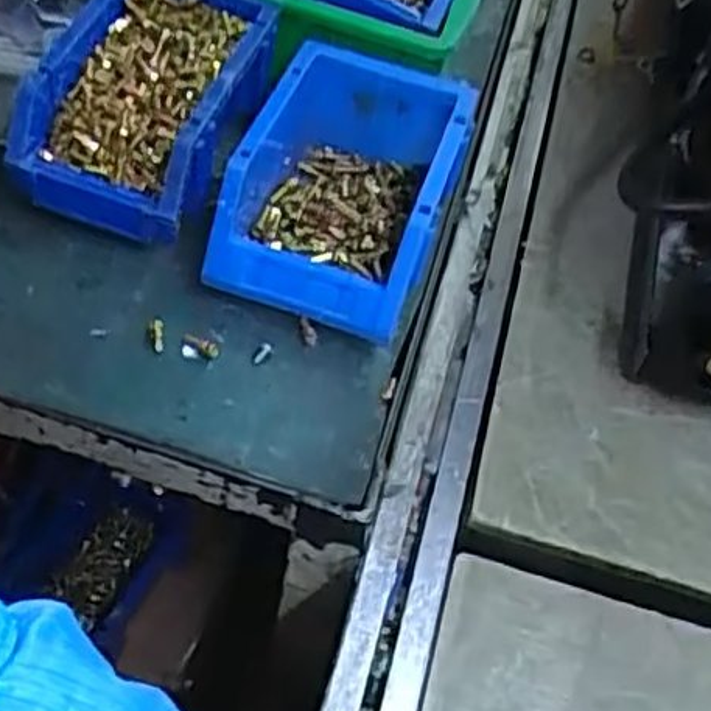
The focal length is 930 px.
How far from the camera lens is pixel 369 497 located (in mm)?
450

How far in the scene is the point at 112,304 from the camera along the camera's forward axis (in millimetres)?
498

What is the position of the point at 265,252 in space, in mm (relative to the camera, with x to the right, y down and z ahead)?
(-47, -54, 485)

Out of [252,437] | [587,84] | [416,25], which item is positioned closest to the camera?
[252,437]

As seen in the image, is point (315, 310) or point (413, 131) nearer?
point (315, 310)

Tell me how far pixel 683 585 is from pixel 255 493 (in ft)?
0.711

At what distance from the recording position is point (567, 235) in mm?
613

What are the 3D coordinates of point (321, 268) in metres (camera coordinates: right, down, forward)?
(-0.018, -0.046, 0.486)

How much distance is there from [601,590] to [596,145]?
34.3 centimetres

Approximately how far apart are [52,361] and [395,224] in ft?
0.668

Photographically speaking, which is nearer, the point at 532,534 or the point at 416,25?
the point at 532,534

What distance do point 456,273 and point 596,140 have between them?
18.4cm

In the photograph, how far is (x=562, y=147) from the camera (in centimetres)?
68.5

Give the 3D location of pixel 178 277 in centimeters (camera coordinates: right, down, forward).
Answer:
(-9.8, -4.3, 51.0)

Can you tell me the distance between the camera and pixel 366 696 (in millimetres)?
431

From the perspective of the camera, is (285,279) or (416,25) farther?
(416,25)

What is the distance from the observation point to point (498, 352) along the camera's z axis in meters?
0.548

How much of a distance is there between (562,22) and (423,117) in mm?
381

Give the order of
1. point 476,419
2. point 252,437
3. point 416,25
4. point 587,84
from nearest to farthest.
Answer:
point 252,437
point 476,419
point 416,25
point 587,84

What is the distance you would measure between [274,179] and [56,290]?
13.8cm

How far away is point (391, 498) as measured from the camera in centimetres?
48.2

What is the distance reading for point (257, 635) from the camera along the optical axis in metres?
0.843

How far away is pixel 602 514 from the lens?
493 mm
